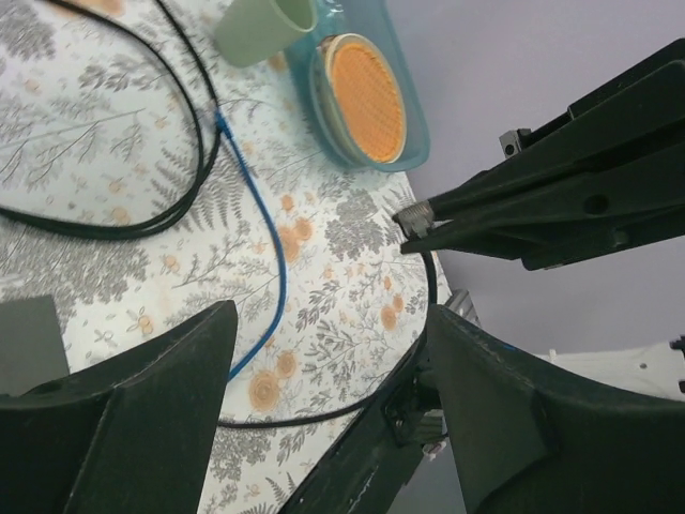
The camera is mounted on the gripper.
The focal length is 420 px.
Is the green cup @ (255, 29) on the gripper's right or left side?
left
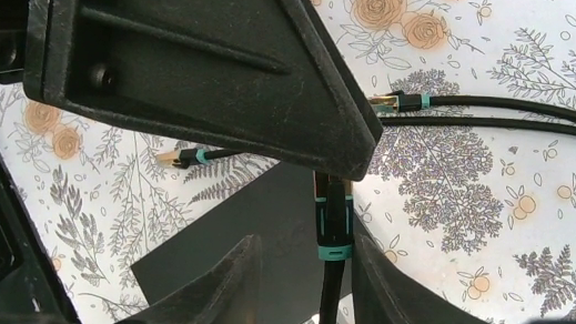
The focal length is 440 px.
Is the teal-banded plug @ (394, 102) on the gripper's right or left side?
right
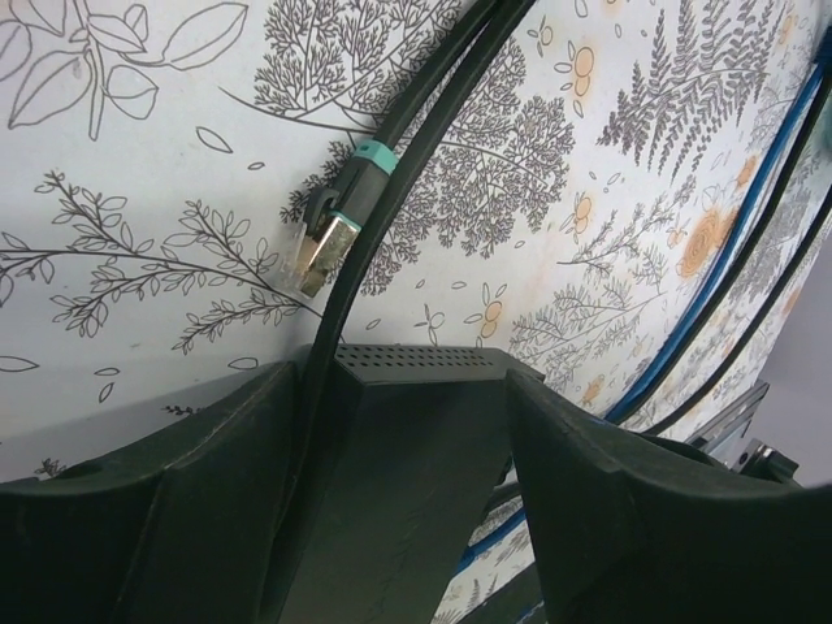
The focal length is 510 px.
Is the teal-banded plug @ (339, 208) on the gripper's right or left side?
left
